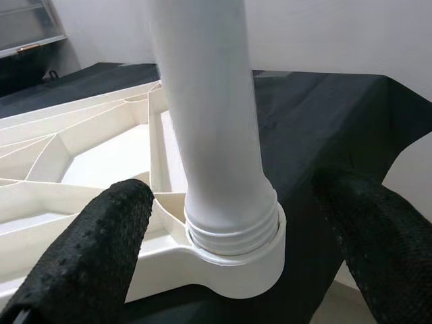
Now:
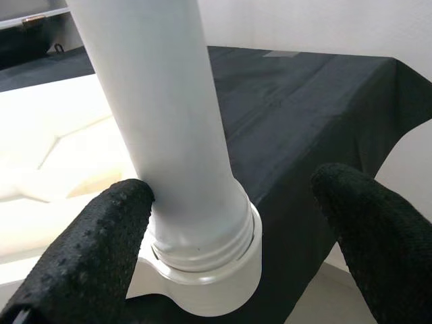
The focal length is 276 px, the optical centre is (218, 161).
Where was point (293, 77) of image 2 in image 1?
[288, 97]
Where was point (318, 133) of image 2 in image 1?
[316, 155]
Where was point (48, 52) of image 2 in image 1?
[43, 79]
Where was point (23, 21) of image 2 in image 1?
[18, 51]
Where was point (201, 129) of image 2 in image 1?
moved
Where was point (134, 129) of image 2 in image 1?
moved
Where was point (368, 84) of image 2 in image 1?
[361, 102]
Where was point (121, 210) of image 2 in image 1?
on the gripper
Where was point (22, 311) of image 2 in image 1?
on the gripper
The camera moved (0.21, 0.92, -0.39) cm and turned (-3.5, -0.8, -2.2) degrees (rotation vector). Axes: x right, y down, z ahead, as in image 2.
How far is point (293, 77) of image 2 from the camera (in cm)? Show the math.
In image 1: (288, 97)
Lens distortion: small
With the camera's turn undone = (288, 97) rotated by (3.5, 0.8, 2.2) degrees = (296, 82)
Disparity in y = 82 - 77 = 5 px, too small to triangulate
Depth ~ 43.3 cm
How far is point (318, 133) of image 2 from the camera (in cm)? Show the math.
In image 1: (316, 155)
Lens distortion: small
With the camera's turn undone = (316, 155) rotated by (3.5, 0.8, 2.2) degrees = (321, 142)
Disparity in y = 142 - 133 = 9 px, too small to triangulate
Depth ~ 30.2 cm
